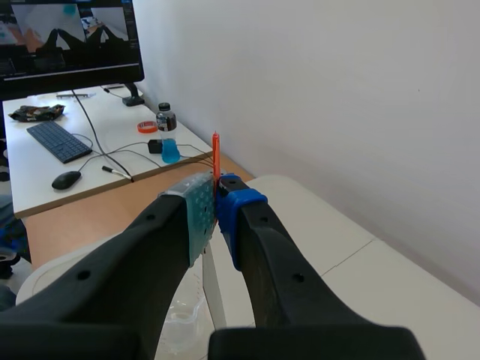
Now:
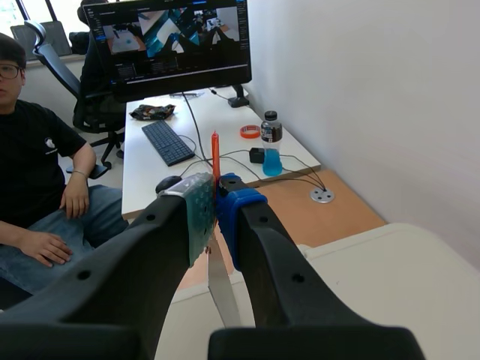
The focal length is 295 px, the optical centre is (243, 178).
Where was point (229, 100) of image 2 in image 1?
[123, 99]
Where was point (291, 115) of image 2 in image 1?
[185, 110]
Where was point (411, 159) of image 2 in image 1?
[278, 133]
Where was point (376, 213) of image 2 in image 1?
hidden
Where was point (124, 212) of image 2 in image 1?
[15, 212]
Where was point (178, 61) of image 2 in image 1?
[64, 58]
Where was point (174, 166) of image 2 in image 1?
[70, 163]
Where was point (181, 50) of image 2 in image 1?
[67, 47]
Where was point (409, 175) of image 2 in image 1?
[279, 146]
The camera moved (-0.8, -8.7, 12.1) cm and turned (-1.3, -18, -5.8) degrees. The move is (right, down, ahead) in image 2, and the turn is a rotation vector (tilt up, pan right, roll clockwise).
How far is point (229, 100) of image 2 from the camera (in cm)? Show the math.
Match in image 1: (123, 99)
Lens distortion: small
Corrected for the turn = (123, 99) rotated by (1.3, 18, 5.8) degrees = (229, 91)
Parallax in y = 91 - 100 = -9 px, too small to triangulate
Depth by eye ≈ 159.2 cm
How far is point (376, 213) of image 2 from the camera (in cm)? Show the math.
Match in image 1: hidden, so can't triangulate
Depth by eye ≈ 87.5 cm
